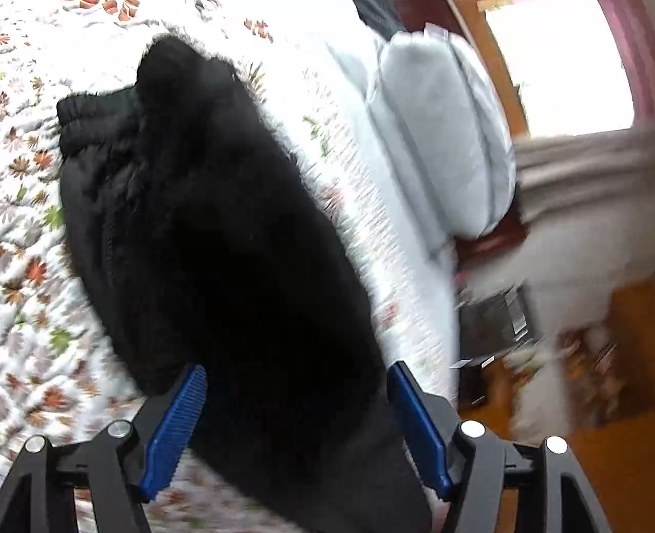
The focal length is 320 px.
### What's the depth of the spot at 230,421 in this frame?
Looking through the camera, the spot at 230,421 is about 0.168 m away.

### What's the depth of the spot at 345,146 in this frame?
Looking through the camera, the spot at 345,146 is about 0.614 m away.

### What's the depth of the spot at 71,115 in this frame?
Looking through the camera, the spot at 71,115 is about 0.113 m away.

### What's the depth of the spot at 106,248 in this frame?
Looking through the camera, the spot at 106,248 is about 0.124 m away.

### What's the depth of the spot at 294,135 in this frame?
Looking through the camera, the spot at 294,135 is about 0.406 m away.

### What's the depth of the spot at 492,71 in this frame?
Looking through the camera, the spot at 492,71 is about 1.616 m away.

